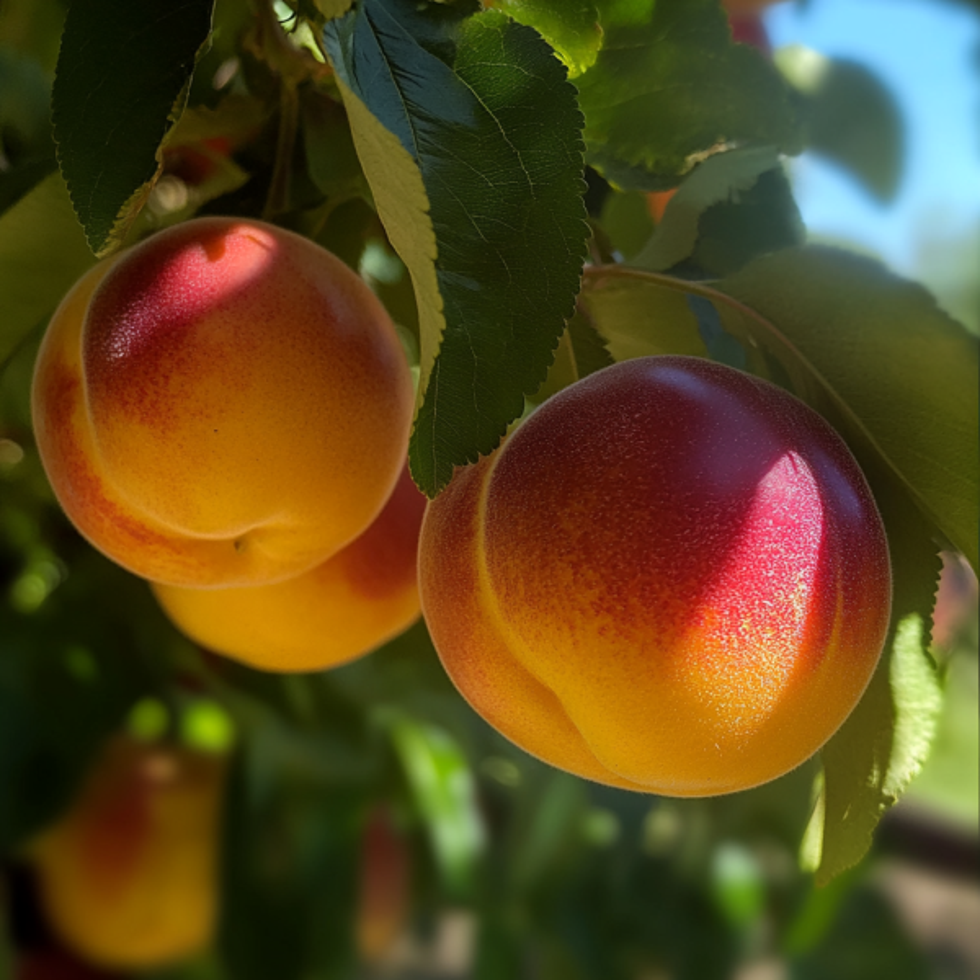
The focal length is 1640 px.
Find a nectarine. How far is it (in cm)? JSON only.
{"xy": [662, 579], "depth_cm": 22.6}
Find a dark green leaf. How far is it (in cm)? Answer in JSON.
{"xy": [882, 708], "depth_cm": 25.5}
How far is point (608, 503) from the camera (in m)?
0.227
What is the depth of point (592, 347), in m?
0.281
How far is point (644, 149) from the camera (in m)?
0.289
